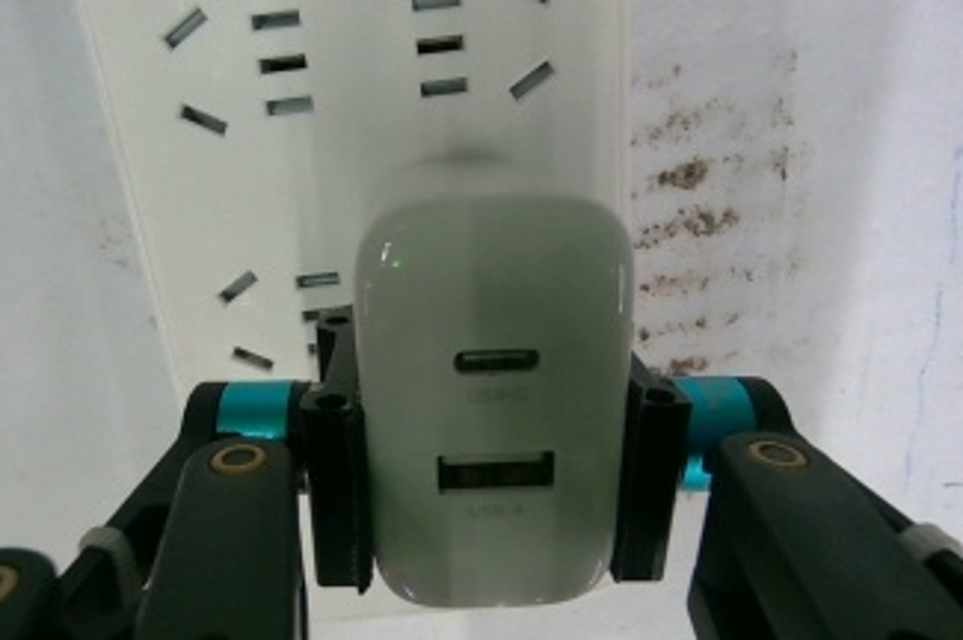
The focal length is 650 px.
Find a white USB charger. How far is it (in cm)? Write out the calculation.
Pixel: (496, 401)
Edges: (362, 400), (623, 400)
Span in pixels = 623 - 362 = 261 px
Real span ≈ 3.2 cm
Distance from the camera = focal length × real span / span in pixels = 650 × 3.2 / 261 = 8.0 cm
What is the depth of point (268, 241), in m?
0.11
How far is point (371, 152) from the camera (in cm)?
10.7
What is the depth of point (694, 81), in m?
0.13
